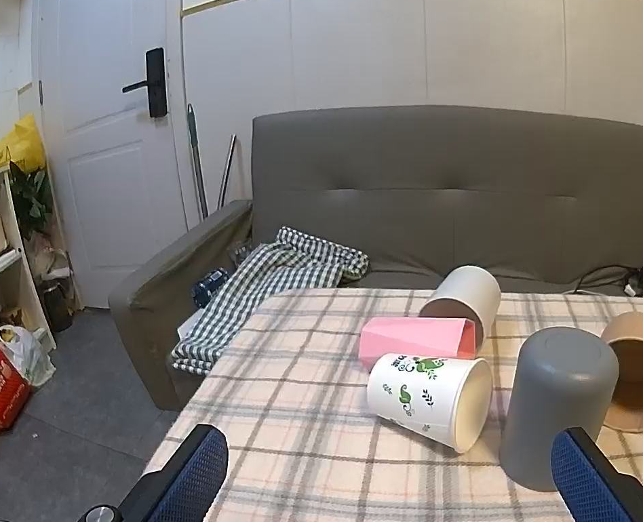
what depth is the grey sofa @ (452,195) at
Report lengths in centimetres. Round it. It's 105 centimeters away.
what depth is the white door @ (109,121) at
Report lengths in centimetres. Round it. It's 148 centimeters away.
what depth is the white panelled wall @ (472,39) at
Report lengths in centimetres. Round it. It's 101 centimeters away.
what depth is the floor @ (79,426) at
Report lengths in centimetres. Round it. It's 110 centimeters away.
what depth is the surface at (544,238) at
Report lengths in centimetres. Round it. It's 98 centimeters away.
